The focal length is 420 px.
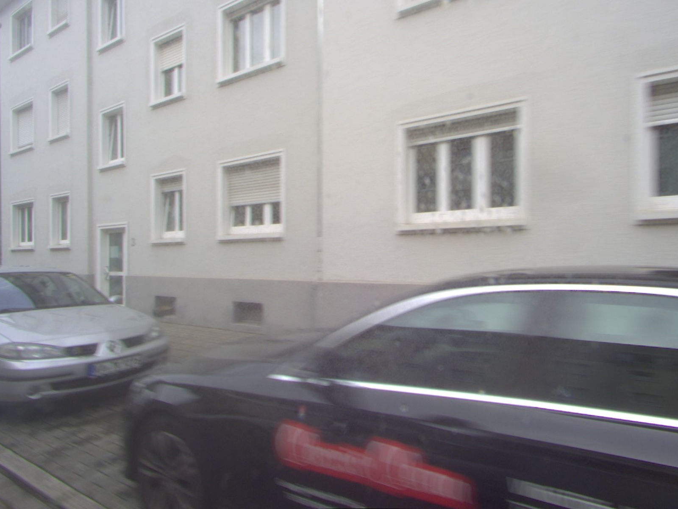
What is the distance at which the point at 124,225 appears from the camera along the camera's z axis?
36.6ft

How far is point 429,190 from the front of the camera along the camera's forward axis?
27.0 metres

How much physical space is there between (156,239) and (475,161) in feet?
24.7

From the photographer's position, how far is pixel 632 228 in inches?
176

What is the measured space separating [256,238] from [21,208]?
11.7 meters

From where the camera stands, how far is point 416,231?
19.4 ft

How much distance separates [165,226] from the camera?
10.3 metres

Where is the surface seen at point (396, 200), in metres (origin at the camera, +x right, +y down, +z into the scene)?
(0.86, -0.77, 6.18)

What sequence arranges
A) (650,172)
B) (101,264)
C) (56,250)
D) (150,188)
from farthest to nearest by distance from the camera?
(56,250)
(101,264)
(150,188)
(650,172)

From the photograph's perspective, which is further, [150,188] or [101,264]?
[101,264]

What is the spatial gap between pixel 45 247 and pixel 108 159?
392cm

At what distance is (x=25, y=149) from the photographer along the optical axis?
14.2m

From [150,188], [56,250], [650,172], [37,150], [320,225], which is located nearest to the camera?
[650,172]

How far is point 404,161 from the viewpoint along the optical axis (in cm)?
615

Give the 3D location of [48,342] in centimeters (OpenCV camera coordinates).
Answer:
(-265, 78, 395)

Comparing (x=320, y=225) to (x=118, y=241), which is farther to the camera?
(x=118, y=241)

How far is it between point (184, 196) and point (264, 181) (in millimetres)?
2751

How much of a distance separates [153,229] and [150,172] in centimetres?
131

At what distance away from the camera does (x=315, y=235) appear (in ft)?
24.0

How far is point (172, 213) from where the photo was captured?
10469mm

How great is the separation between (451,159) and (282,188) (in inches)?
128

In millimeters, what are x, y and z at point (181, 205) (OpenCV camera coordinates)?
(-3654, -1099, 9934)
